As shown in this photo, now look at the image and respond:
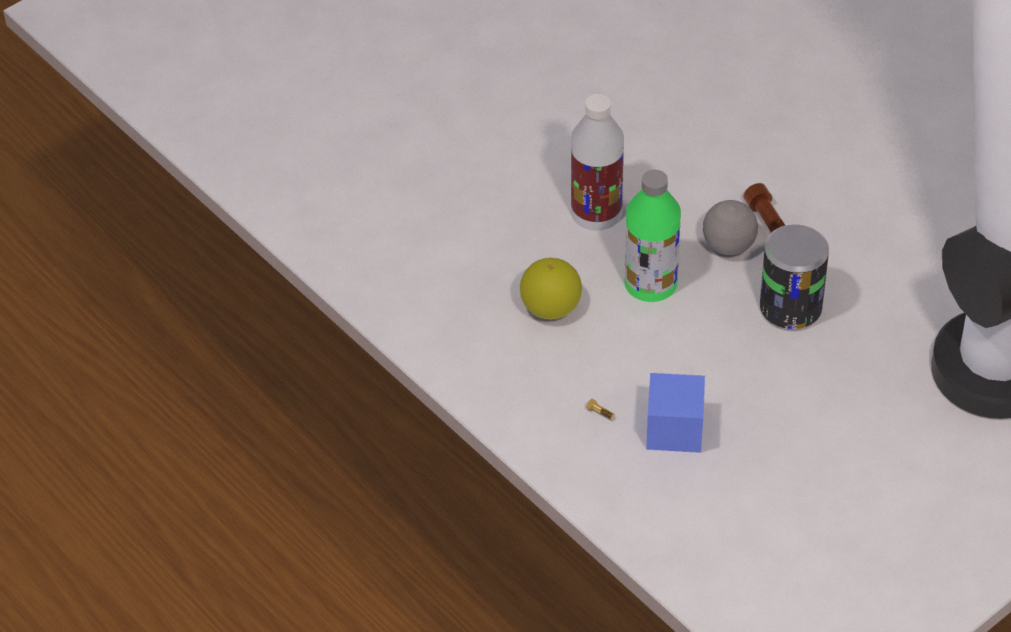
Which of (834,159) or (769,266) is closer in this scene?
(769,266)

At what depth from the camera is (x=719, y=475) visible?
9.262 ft

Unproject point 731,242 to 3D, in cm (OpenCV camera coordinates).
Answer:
(26.9, -8.8, 299.8)

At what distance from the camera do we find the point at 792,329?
2.956 meters

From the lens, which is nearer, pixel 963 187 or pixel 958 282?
pixel 958 282

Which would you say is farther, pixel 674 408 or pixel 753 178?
pixel 753 178

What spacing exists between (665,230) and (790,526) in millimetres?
378

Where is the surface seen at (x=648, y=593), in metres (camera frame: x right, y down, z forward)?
(0.154, 0.301, 2.725)

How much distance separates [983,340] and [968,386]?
0.063 metres

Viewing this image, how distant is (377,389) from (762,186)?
34.56 inches

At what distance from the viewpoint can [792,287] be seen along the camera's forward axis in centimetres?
290.1

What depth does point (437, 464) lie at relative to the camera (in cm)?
364.7

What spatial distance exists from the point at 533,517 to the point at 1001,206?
1103 millimetres

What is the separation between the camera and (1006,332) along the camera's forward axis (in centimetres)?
279.7

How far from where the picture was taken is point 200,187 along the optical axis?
10.282 ft

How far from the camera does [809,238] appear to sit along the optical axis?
2.907 m

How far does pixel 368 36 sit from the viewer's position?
130.18 inches

